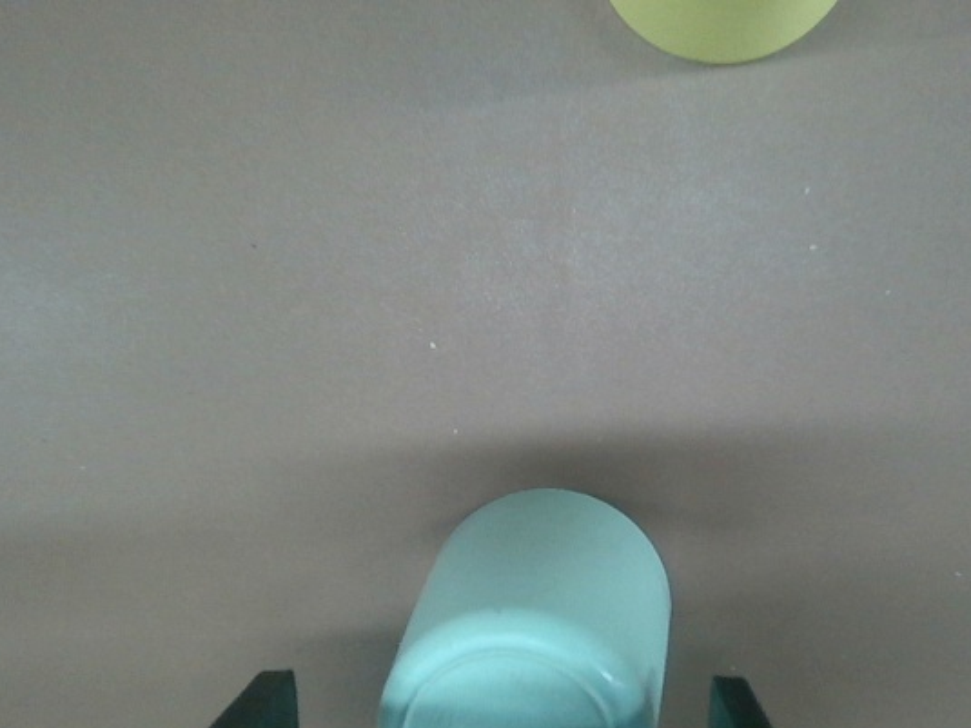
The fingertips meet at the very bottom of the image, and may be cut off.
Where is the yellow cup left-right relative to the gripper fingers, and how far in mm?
right 52 millimetres

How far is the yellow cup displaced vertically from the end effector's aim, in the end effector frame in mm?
up 164 millimetres

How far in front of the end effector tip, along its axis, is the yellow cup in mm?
approximately 39 millimetres

